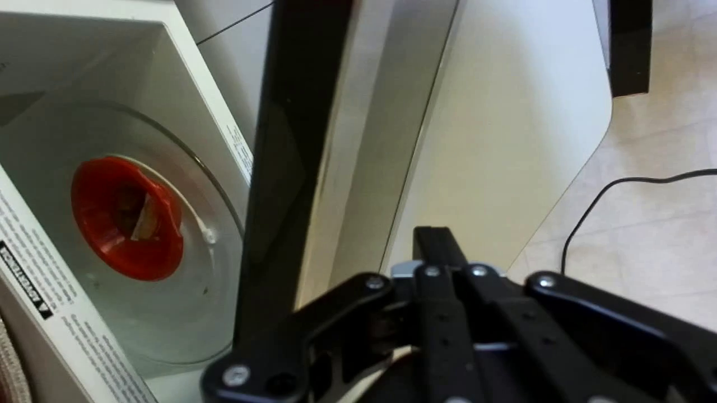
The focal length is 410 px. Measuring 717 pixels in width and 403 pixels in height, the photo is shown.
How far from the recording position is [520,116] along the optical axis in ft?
1.316

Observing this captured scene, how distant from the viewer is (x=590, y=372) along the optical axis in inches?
3.03

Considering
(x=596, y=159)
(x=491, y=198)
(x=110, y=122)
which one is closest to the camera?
(x=491, y=198)

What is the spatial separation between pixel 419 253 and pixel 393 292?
1.22 inches

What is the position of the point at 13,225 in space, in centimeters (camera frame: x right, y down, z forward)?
(-21.5, 1.3, 25.4)

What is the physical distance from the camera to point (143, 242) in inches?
19.96

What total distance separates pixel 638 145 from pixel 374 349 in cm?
117.7

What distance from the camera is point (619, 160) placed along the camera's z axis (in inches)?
42.25

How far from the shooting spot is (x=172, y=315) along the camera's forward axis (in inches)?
22.29

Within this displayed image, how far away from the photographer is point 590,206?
1134 mm

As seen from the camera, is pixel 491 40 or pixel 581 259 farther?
pixel 581 259

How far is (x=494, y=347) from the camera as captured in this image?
0.097 meters

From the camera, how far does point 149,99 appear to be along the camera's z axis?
1.536ft

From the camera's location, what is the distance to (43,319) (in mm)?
256

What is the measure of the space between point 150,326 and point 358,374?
22.69 inches

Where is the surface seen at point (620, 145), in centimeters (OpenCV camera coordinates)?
(67.0, -15.3, 106.1)

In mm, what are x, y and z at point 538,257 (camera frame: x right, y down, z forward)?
(531, 159, 1231)

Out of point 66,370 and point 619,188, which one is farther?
point 619,188

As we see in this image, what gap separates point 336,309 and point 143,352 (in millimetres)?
634

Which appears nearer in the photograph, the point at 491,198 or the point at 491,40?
the point at 491,40

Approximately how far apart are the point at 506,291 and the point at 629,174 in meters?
1.170

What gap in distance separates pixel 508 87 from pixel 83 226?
50.8 cm

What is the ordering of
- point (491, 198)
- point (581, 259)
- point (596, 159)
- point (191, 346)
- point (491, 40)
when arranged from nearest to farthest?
point (491, 40) < point (491, 198) < point (191, 346) < point (596, 159) < point (581, 259)
